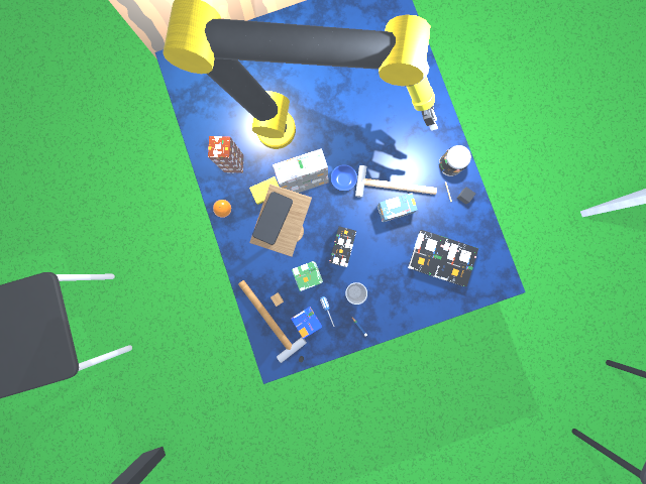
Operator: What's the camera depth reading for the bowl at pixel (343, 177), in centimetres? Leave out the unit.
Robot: 143
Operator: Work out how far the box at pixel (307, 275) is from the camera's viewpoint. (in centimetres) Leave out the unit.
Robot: 120
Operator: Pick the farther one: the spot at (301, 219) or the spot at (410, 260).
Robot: spot at (410, 260)
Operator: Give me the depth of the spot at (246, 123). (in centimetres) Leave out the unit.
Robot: 145
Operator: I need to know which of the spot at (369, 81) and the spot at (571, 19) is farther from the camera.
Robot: spot at (571, 19)
